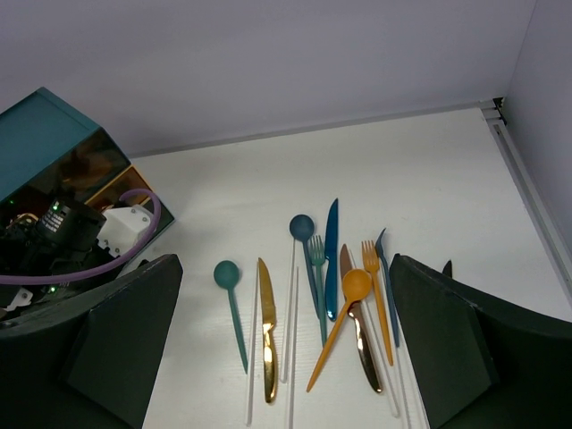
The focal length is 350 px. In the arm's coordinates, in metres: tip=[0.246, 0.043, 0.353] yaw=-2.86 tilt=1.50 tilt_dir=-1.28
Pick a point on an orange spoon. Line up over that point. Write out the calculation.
Orange spoon: at (356, 285)
Where the gripper would land: (350, 400)
Offset right in the image ≈ 0.025 m
Offset up in the image ≈ 0.143 m
Image right, in the arm's axes = (cos(yaw), sin(yaw)) = (cos(-2.86), sin(-2.86)) = (-0.961, -0.278)
Image up, in the arm's axes = (-sin(yaw), cos(yaw)) = (0.278, -0.961)
Move = offset right × image right + offset up × image up = 0.025 × (-0.961, -0.278) + 0.143 × (0.278, -0.961) = (0.016, -0.144) m
Goal = tip + move = (0.246, 0.043) + (0.016, -0.144) = (0.262, -0.101) m
Length of the move = √(0.016² + (-0.144)²) = 0.145 m
Lined up before moving (within 0.02 m)? 0.145 ≥ 0.02, so no
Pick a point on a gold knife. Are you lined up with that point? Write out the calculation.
Gold knife: at (266, 297)
Where the gripper would land: (350, 400)
Offset right in the image ≈ -0.110 m
Offset up in the image ≈ 0.145 m
Image right, in the arm's axes = (cos(yaw), sin(yaw)) = (cos(-2.86), sin(-2.86)) = (-0.961, -0.278)
Image up, in the arm's axes = (-sin(yaw), cos(yaw)) = (0.278, -0.961)
Move = offset right × image right + offset up × image up = -0.110 × (-0.961, -0.278) + 0.145 × (0.278, -0.961) = (0.146, -0.109) m
Goal = tip + move = (0.246, 0.043) + (0.146, -0.109) = (0.392, -0.066) m
Length of the move = √(0.146² + (-0.109)²) = 0.182 m
Lined up (within 0.02 m)? 0.182 ≥ 0.02, so no
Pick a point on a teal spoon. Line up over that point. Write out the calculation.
Teal spoon: at (227, 274)
Where the gripper would land: (350, 400)
Offset right in the image ≈ -0.171 m
Offset up in the image ≈ 0.183 m
Image right, in the arm's axes = (cos(yaw), sin(yaw)) = (cos(-2.86), sin(-2.86)) = (-0.961, -0.278)
Image up, in the arm's axes = (-sin(yaw), cos(yaw)) = (0.278, -0.961)
Move = offset right × image right + offset up × image up = -0.171 × (-0.961, -0.278) + 0.183 × (0.278, -0.961) = (0.215, -0.128) m
Goal = tip + move = (0.246, 0.043) + (0.215, -0.128) = (0.461, -0.085) m
Length of the move = √(0.215² + (-0.128)²) = 0.250 m
Lined up before moving (within 0.02 m)? 0.250 ≥ 0.02, so no
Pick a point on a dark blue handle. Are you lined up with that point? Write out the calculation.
Dark blue handle: at (332, 265)
Where the gripper would land: (350, 400)
Offset right in the image ≈ -0.007 m
Offset up in the image ≈ 0.186 m
Image right, in the arm's axes = (cos(yaw), sin(yaw)) = (cos(-2.86), sin(-2.86)) = (-0.961, -0.278)
Image up, in the arm's axes = (-sin(yaw), cos(yaw)) = (0.278, -0.961)
Move = offset right × image right + offset up × image up = -0.007 × (-0.961, -0.278) + 0.186 × (0.278, -0.961) = (0.058, -0.177) m
Goal = tip + move = (0.246, 0.043) + (0.058, -0.177) = (0.304, -0.134) m
Length of the move = √(0.058² + (-0.177)²) = 0.186 m
Lined up (within 0.02 m)? 0.186 ≥ 0.02, so no
